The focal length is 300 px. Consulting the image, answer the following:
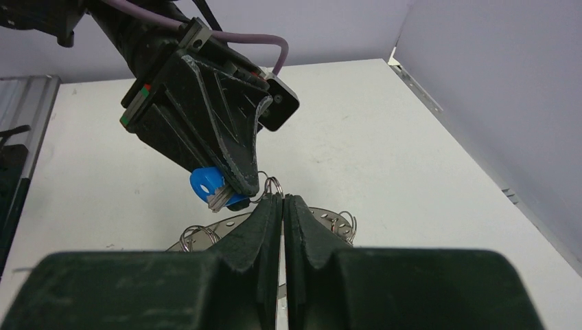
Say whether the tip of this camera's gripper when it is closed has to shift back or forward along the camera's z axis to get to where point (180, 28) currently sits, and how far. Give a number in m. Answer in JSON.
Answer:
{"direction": "forward", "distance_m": 0.035}

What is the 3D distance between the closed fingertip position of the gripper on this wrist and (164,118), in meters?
0.08

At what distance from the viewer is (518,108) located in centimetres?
50.4

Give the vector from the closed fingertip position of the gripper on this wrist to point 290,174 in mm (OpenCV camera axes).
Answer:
(6, -2, 320)

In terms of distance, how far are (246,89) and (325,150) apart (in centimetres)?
31.5

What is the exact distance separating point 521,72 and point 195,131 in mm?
561

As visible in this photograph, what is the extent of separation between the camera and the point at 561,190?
459 millimetres

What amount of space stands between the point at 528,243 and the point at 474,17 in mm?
404

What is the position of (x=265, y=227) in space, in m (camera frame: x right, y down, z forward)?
(-0.008, 0.021, 0.097)

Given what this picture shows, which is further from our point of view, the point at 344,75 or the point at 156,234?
the point at 344,75

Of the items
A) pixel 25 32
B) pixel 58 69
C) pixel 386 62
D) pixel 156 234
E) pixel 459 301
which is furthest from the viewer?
pixel 386 62

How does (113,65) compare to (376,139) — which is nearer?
(376,139)

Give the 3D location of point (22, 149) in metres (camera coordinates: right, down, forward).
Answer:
(-0.393, -0.022, 0.434)

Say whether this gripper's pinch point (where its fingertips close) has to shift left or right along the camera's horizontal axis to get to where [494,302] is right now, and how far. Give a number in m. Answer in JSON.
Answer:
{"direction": "right", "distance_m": 0.024}

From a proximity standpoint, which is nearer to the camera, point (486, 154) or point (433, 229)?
point (433, 229)

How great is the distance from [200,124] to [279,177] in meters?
0.31

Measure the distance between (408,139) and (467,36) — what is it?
234mm

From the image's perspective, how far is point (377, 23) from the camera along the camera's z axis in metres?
0.69

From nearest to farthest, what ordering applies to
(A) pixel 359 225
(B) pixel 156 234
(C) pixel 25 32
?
1. (B) pixel 156 234
2. (A) pixel 359 225
3. (C) pixel 25 32

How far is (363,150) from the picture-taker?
1.718 ft

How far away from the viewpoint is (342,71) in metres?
0.69

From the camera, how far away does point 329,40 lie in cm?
68.4

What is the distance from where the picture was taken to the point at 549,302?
0.38 m

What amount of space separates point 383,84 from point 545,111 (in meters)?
0.30

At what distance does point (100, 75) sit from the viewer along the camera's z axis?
1.928ft

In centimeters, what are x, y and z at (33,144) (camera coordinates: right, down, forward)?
(-39.1, -3.0, 45.0)

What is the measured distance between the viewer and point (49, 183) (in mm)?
411
